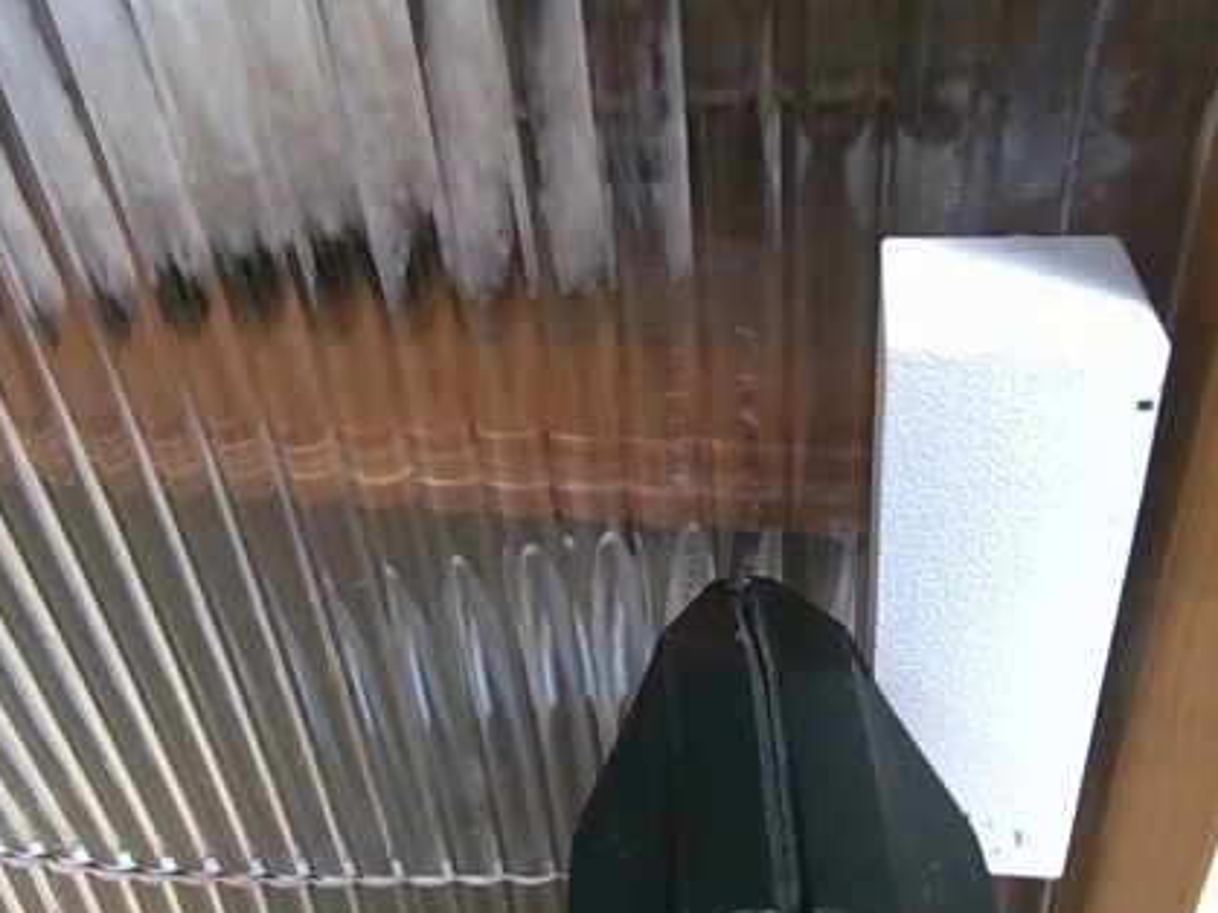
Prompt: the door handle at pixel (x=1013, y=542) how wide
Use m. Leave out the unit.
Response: 0.019

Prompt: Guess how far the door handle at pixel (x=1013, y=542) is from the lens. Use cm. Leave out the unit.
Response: 8.4

